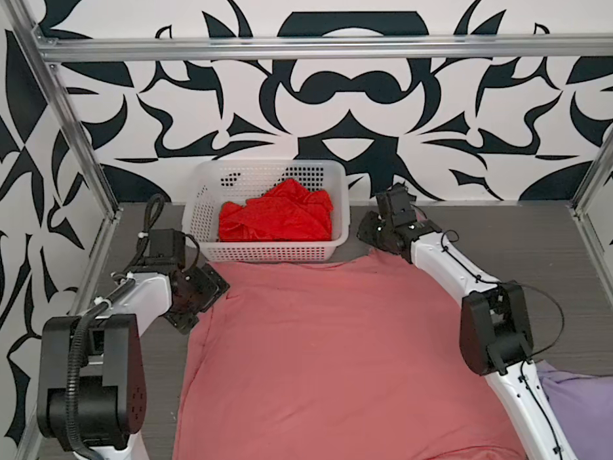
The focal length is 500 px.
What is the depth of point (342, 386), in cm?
93.3
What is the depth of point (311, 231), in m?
1.127
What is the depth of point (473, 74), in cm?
102.0
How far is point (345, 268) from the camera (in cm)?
110.6
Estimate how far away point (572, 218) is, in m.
1.238
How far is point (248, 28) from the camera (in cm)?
94.5
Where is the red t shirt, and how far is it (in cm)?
(289, 210), 114.3 cm
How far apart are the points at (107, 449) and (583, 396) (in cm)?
79.6
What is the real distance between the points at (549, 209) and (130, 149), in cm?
102.9
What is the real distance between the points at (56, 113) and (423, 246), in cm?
80.8
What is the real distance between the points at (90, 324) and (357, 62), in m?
0.725
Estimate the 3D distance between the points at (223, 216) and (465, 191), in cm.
59.5
